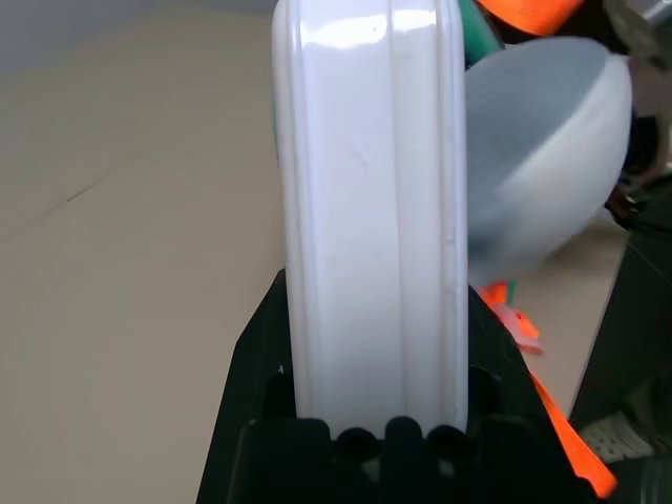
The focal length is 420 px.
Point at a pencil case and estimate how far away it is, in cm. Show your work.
Location: (374, 210)
Opposite edges: (284, 219), (465, 213)
Apparent span = √((465 - 284)² + (219 - 213)²) = 181 px
Physical span ≈ 2.8 cm
Depth = focal length · physical span / apparent span = 420 · 2.8 / 181 = 6.5 cm
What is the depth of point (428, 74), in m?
0.062
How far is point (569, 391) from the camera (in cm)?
28.3
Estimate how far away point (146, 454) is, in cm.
27.0
